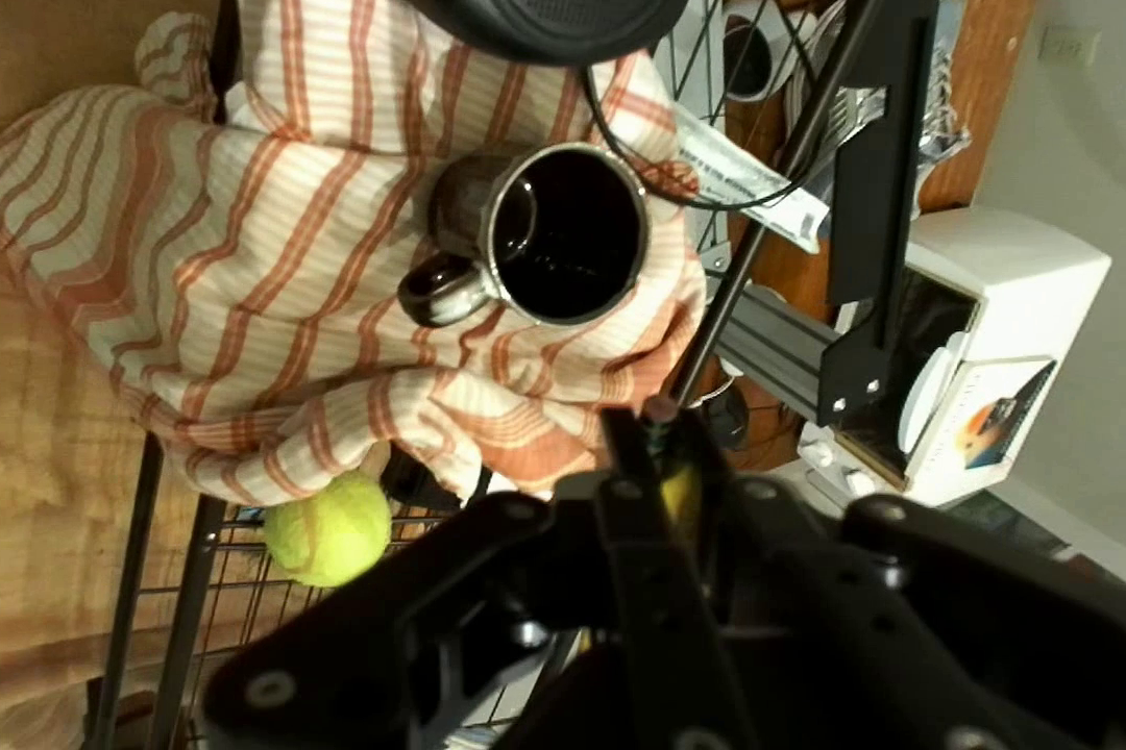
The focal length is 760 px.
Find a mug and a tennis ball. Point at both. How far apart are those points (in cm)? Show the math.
Mug: pixel (536, 211), depth ~ 34.2 cm
Tennis ball: pixel (327, 529), depth ~ 37.4 cm
Gap across the image ~ 17.9 cm
Depth gap = 37.4 - 34.2 = 3.2 cm
Straight-line distance = sqrt(gap across the image**2 + depth gap**2) = sqrt(17.9**2 + 3.2**2) = 18.2 cm
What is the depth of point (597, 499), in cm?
12.6
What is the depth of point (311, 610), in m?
0.097
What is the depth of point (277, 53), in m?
0.304
